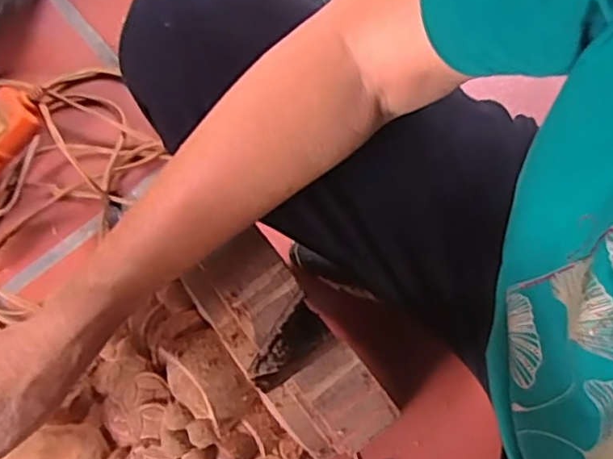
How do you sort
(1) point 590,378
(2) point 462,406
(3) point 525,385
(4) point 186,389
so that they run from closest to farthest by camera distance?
(1) point 590,378, (3) point 525,385, (4) point 186,389, (2) point 462,406

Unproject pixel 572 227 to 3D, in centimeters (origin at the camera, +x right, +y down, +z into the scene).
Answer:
(13.2, -0.1, 30.8)

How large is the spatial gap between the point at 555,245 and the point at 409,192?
135 millimetres

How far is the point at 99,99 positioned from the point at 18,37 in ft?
0.469

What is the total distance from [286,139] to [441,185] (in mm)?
147

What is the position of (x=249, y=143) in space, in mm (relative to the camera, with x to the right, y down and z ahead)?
(-28, -43, 337)

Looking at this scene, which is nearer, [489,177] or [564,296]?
[564,296]

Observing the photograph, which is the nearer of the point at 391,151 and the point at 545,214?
the point at 545,214

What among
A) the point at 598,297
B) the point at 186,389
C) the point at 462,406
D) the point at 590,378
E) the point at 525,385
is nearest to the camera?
the point at 598,297

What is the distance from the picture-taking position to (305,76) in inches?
13.12

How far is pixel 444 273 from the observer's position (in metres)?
0.452

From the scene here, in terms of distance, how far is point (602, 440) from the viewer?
0.297 metres

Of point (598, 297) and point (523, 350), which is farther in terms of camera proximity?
point (523, 350)

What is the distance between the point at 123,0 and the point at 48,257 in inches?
13.54

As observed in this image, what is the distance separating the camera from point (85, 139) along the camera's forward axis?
2.652 ft

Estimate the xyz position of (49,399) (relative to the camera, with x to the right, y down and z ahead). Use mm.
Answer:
(-135, 91, 336)

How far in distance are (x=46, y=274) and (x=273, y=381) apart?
1.454 feet

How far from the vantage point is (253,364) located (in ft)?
1.358

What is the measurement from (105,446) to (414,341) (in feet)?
1.191

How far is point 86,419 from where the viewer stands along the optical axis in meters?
0.456

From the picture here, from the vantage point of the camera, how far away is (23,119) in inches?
29.05

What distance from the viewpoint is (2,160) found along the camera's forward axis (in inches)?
29.49

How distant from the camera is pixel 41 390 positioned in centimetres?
33.1
